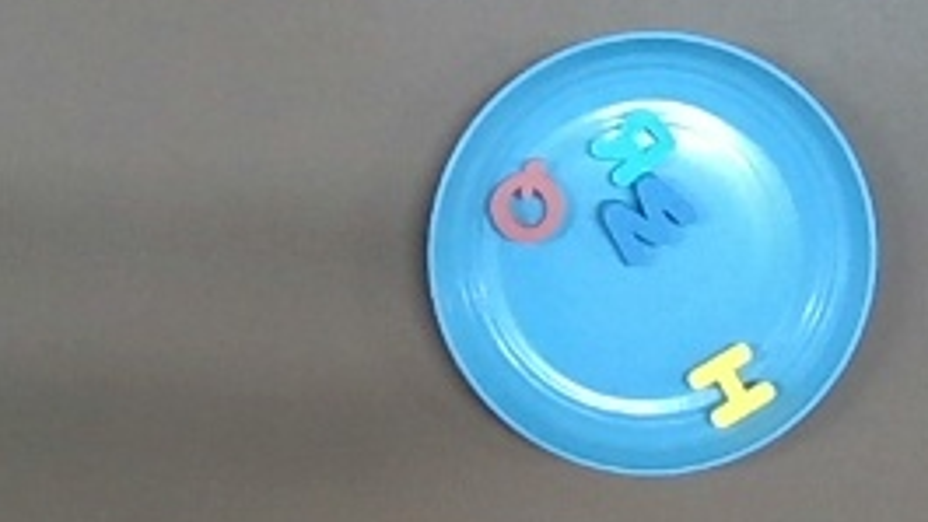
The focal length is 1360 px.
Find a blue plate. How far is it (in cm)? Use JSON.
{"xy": [649, 218], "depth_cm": 61.0}
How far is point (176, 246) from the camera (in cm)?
62.0
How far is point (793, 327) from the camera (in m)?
0.611
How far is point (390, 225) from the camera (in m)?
0.618
